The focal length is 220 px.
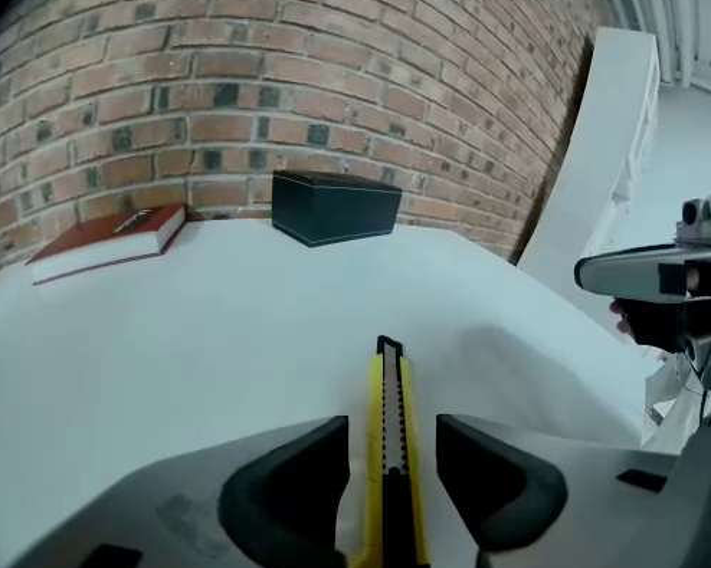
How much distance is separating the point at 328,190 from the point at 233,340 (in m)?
0.222

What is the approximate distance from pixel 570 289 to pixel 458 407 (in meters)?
0.928

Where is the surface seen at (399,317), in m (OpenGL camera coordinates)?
(0.043, -0.033, -0.210)

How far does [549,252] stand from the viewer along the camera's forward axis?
70.6 cm

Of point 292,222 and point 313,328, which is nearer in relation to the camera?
point 313,328

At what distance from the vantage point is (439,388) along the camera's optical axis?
141 mm

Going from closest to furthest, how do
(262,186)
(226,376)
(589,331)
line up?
(226,376) < (589,331) < (262,186)

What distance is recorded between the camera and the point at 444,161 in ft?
1.723

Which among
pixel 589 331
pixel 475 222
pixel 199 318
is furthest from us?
pixel 475 222

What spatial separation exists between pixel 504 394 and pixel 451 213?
0.610 m

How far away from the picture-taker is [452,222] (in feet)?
2.122

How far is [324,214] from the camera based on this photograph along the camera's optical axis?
0.309 m

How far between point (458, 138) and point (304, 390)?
0.670 meters

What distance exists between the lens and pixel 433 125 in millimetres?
461

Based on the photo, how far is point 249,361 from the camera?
145 mm

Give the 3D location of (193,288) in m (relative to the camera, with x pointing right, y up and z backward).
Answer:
(-0.168, -0.001, -0.206)

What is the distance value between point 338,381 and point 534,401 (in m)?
0.167

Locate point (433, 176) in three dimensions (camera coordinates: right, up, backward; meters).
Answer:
(0.202, 0.298, -0.539)

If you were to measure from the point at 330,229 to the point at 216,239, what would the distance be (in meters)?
0.176

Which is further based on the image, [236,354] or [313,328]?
[313,328]

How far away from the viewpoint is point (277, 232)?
1.202 feet

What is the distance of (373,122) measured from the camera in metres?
0.419

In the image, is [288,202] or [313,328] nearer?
[313,328]
